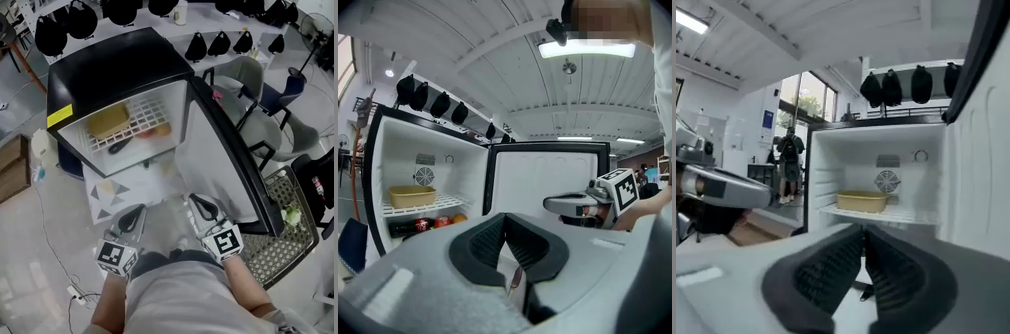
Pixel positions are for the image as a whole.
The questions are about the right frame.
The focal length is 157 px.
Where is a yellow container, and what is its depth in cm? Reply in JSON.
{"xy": [861, 202], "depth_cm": 46.2}
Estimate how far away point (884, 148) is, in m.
0.594
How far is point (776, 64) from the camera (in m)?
2.569
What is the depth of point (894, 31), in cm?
183.2
